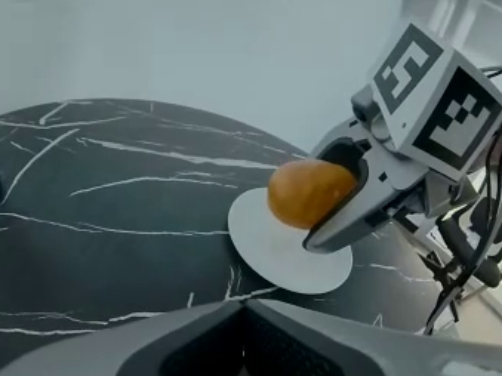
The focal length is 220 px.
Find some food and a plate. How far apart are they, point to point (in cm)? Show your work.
Food: pixel (308, 193), depth ~ 18.2 cm
Plate: pixel (276, 258), depth ~ 22.5 cm
Difference across the image ~ 7.3 cm
Depth difference = 22.5 - 18.2 = 4.3 cm
Total distance = sqrt(difference across the image**2 + depth difference**2) = sqrt(7.3**2 + 4.3**2) = 8.5 cm
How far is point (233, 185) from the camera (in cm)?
31.1
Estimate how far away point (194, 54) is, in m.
0.613
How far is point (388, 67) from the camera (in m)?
0.135
